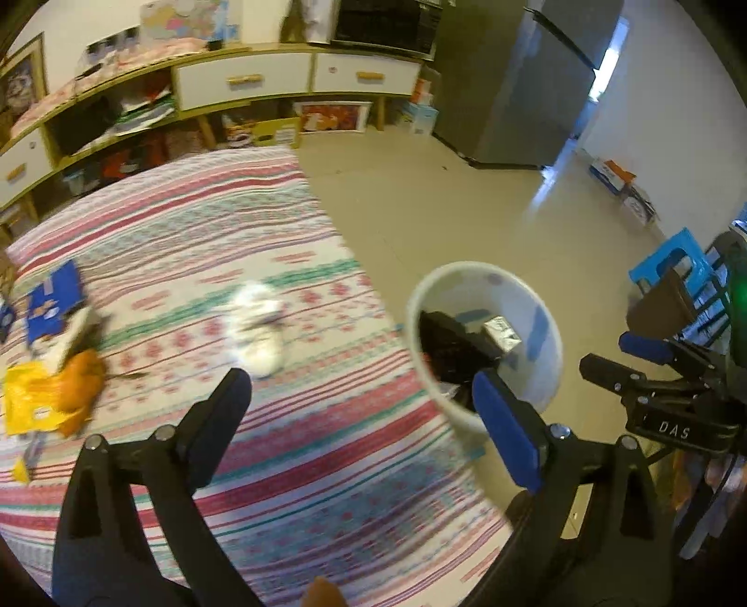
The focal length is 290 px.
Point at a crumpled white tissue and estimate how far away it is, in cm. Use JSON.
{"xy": [257, 331], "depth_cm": 18.0}
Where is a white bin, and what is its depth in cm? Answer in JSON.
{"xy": [485, 268], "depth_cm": 30.7}
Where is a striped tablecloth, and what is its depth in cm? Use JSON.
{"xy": [233, 224], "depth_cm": 26.3}
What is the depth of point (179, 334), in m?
0.19
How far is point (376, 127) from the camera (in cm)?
117.8
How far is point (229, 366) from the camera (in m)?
0.19
